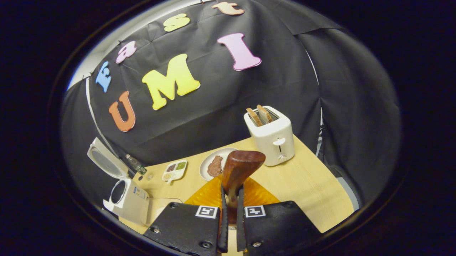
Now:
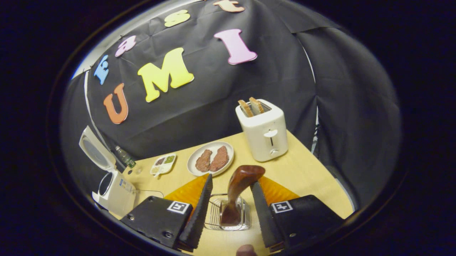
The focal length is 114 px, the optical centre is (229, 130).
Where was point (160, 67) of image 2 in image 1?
[165, 74]
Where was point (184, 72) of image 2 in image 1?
[190, 79]
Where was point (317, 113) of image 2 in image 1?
[322, 115]
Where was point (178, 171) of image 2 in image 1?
[190, 177]
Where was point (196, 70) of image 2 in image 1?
[202, 77]
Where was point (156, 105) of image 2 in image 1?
[163, 112]
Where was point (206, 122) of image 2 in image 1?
[214, 128]
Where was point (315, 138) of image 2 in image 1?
[319, 138]
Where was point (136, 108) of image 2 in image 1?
[143, 116]
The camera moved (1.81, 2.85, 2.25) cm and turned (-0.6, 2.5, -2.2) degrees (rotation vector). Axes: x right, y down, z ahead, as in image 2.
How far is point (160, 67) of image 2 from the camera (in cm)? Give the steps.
Same point in image 1: (165, 74)
Lens distortion: too large to triangulate
Depth ≈ 51.3 cm
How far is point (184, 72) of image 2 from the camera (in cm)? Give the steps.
Same point in image 1: (190, 79)
Lens distortion: too large to triangulate
Depth ≈ 54.5 cm
